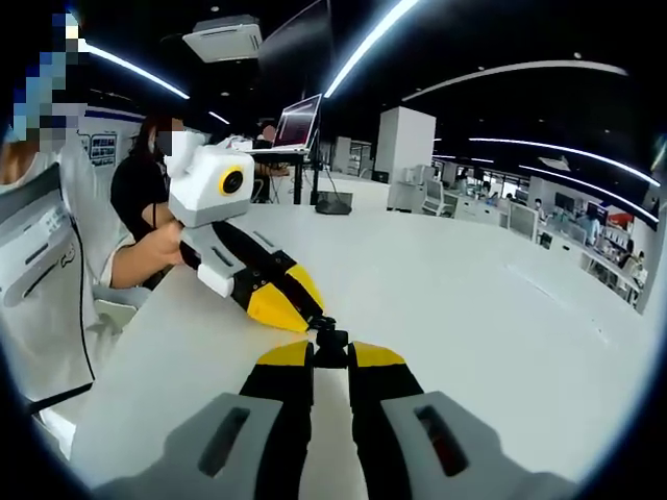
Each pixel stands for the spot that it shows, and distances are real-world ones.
point-to-point distance point (x=328, y=250)–point (x=263, y=313): 8.1 inches
point (x=328, y=250) or point (x=428, y=167) in front: Point (x=328, y=250)
distance from point (x=415, y=138) to point (x=317, y=226): 197.8 inches
range to point (x=415, y=138): 171.3 inches
estimated depth of point (x=166, y=375): 3.9 inches
dist point (x=428, y=167) to point (x=348, y=224): 156.6 inches
estimated depth of point (x=348, y=224): 20.1 inches
point (x=263, y=313) z-depth: 6.0 inches
